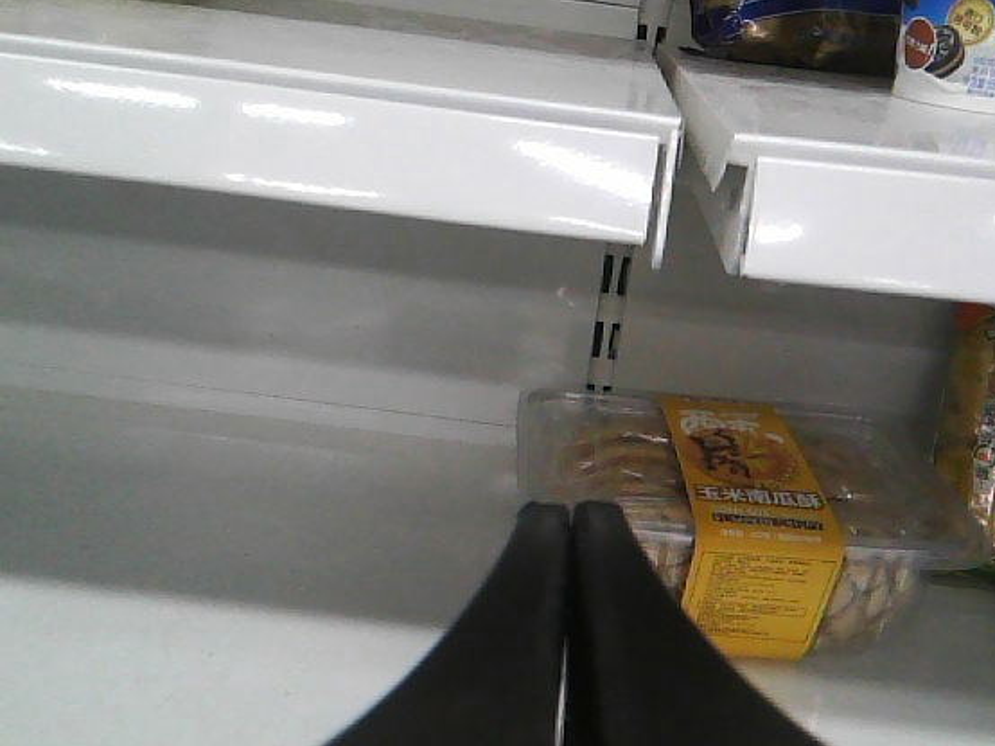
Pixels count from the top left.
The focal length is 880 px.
Prompt: What distance lies between the yellow label seen at <767, 536> and the tips of the gripper?
a. 24.8 in b. 12.9 in c. 6.7 in
Response: b. 12.9 in

